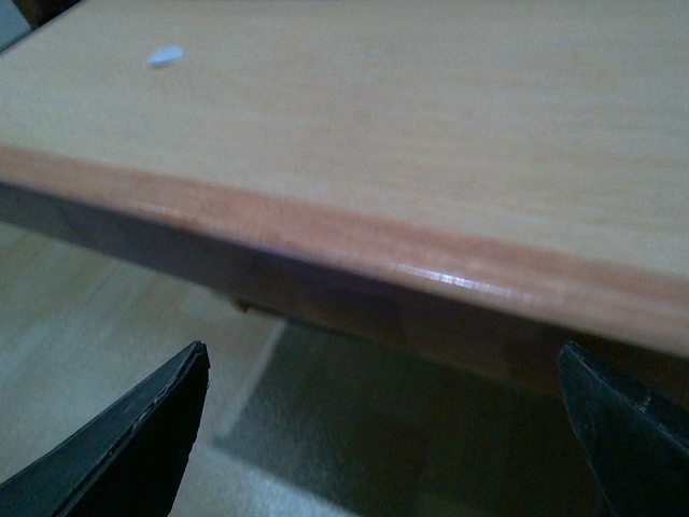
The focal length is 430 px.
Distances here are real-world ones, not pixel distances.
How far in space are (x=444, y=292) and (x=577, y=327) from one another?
33 mm

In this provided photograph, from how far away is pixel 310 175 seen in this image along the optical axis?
17.8 cm

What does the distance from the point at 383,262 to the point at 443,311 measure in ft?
0.070

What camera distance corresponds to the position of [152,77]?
0.263 meters

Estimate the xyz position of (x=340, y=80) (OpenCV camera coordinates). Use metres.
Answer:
(-0.002, -0.096, 0.223)

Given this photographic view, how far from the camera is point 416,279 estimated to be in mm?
115

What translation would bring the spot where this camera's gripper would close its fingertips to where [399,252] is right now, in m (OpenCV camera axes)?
(0.008, -0.026, 0.021)

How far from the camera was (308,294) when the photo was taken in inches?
5.70

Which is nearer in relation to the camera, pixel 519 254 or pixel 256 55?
pixel 519 254

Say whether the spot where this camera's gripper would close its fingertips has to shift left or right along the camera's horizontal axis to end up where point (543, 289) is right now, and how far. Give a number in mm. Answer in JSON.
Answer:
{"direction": "right", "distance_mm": 41}

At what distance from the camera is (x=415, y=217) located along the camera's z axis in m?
0.152

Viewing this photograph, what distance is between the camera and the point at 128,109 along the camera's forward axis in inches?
9.55

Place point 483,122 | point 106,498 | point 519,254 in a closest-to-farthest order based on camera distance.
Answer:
point 106,498
point 519,254
point 483,122

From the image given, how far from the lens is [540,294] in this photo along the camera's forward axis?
10.5 cm

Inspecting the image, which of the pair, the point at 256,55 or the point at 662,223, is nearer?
the point at 662,223

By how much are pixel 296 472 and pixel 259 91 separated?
752 millimetres

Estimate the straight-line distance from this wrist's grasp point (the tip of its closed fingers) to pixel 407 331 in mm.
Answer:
38

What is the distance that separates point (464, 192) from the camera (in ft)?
0.511

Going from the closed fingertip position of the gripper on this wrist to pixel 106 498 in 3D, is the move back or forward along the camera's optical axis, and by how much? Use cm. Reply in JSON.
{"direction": "back", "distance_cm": 3.6}

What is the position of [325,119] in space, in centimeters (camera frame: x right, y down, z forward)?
(-0.9, -6.8, 20.2)

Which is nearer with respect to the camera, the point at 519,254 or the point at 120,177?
the point at 519,254

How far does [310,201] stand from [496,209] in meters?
0.069

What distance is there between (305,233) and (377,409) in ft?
2.549

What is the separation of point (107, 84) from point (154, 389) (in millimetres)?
258

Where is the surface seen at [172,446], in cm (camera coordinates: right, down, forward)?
(-3.4, 3.6, 8.3)

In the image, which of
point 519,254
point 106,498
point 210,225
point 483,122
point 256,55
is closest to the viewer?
point 106,498

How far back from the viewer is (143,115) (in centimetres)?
23.4
